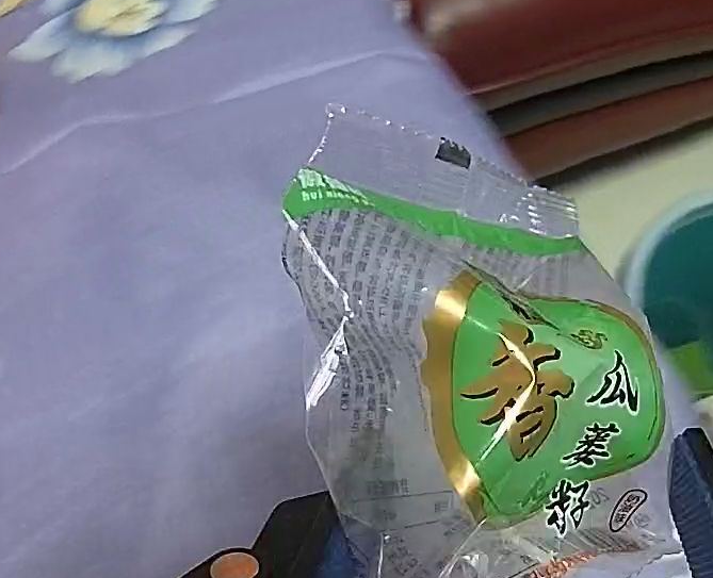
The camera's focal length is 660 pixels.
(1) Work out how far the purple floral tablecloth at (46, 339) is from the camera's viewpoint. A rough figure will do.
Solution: 0.26 meters
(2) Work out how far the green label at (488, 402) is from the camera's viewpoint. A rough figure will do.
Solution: 0.09 meters
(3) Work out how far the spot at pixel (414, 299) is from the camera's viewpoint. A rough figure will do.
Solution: 0.09 meters
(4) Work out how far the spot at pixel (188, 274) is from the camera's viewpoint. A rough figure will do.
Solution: 0.27 meters
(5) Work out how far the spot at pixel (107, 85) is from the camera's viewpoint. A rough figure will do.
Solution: 0.34 meters
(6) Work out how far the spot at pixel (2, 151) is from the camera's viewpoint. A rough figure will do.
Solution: 0.32 meters
